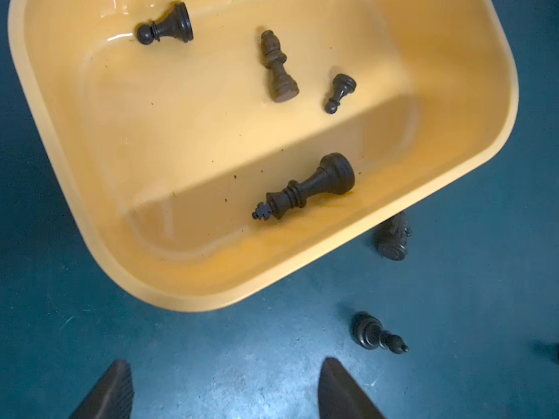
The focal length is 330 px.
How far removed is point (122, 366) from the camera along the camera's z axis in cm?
8.6

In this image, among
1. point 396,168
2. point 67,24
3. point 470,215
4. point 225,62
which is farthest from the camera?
point 470,215

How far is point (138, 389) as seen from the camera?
0.177m

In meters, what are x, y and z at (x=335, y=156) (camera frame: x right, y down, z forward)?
(0.032, -0.031, 0.212)

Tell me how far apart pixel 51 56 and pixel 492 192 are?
0.308 metres

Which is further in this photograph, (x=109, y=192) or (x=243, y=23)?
(x=243, y=23)

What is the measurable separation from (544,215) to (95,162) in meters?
0.336

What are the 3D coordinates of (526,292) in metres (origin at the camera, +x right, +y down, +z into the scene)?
(0.182, 0.058, 0.291)

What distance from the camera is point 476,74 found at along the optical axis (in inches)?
8.38

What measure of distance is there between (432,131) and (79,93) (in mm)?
226

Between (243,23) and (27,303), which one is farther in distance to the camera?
(243,23)

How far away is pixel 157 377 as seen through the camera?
0.597ft

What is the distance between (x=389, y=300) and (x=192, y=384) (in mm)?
139

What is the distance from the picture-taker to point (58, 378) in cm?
16.3

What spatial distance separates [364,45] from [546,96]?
17.6 cm

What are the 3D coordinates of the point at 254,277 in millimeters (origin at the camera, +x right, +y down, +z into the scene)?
(-12, 27, 143)

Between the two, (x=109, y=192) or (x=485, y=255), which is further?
(x=485, y=255)

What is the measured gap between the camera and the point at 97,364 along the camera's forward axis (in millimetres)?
170

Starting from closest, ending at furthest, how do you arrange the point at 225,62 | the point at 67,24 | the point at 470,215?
the point at 67,24 → the point at 225,62 → the point at 470,215

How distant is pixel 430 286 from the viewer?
25.8cm

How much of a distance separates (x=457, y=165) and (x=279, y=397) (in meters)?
0.158

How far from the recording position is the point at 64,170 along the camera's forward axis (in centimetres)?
11.6

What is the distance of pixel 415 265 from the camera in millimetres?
254
